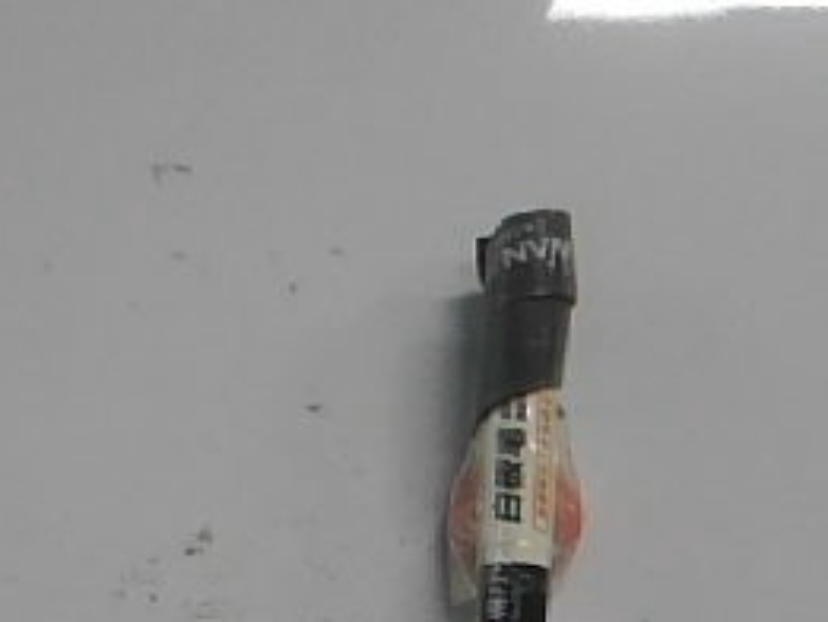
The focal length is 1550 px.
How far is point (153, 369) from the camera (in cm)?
36.1
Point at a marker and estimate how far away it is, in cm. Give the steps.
Position in the image: (515, 509)
Edges: (452, 529), (578, 529)
Span in the image = 578 - 452 = 126 px
True span ≈ 2.7 cm
Distance = focal length · true span / span in the image = 1550 · 2.7 / 126 = 33.2 cm
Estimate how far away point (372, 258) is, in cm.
36.7
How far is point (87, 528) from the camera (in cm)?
35.2
